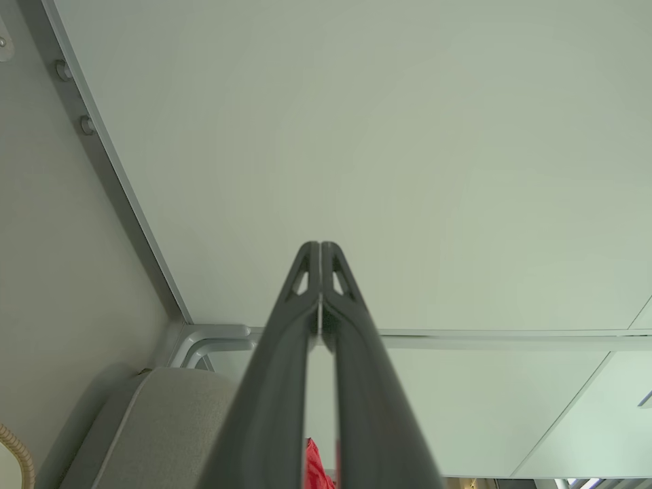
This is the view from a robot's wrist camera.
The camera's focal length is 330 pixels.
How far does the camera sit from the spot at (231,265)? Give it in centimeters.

approximately 78.5 centimetres

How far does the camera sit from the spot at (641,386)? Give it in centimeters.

approximately 93.9 centimetres

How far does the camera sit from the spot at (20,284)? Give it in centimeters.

approximately 49.6 centimetres

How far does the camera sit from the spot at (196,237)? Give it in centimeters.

approximately 73.2 centimetres

